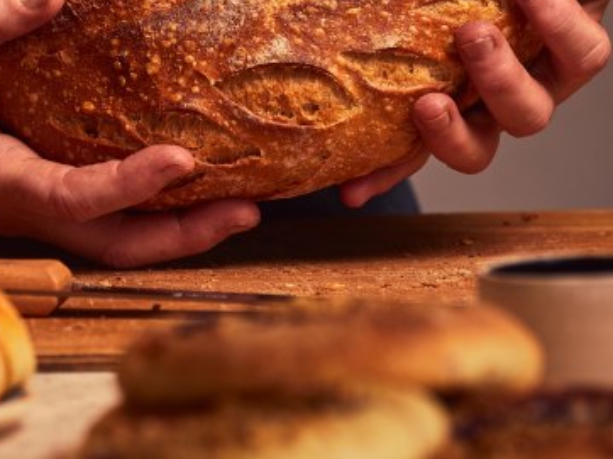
What distance separates the baked bun at pixel (332, 354) from the ceramic cup at pixel (607, 317)?

~12.8 cm

How much length does the baked bun at pixel (332, 354) have?

~12.5 cm

